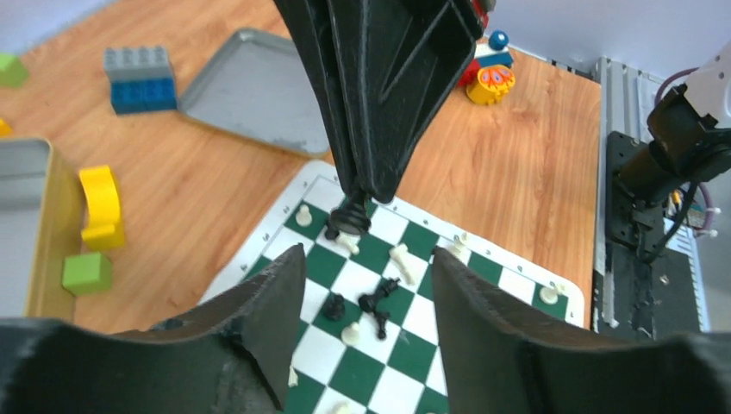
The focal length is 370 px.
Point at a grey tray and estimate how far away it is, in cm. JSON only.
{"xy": [250, 95], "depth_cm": 46.2}
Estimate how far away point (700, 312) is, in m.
0.408
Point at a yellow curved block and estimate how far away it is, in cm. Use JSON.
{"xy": [103, 235], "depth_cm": 31.4}
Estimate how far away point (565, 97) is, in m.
0.582
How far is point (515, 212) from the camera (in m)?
0.440
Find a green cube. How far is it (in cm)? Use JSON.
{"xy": [87, 267], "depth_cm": 29.7}
